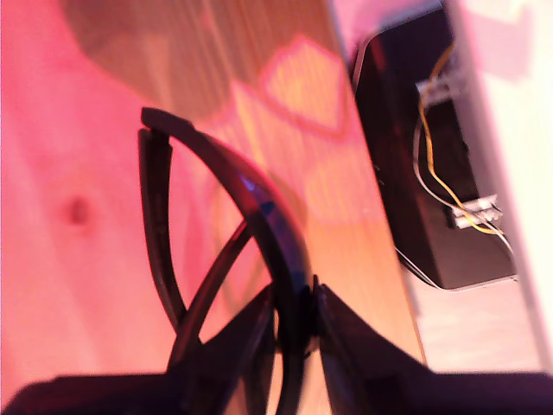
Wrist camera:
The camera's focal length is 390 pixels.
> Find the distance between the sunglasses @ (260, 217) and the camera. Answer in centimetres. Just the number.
10.7
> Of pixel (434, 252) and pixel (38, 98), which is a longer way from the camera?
pixel (434, 252)
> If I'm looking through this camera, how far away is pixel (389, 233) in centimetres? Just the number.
17.8
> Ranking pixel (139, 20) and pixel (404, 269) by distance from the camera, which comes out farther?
pixel (404, 269)
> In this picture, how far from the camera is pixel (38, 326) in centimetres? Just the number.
22.0
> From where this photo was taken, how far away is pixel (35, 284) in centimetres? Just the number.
21.6
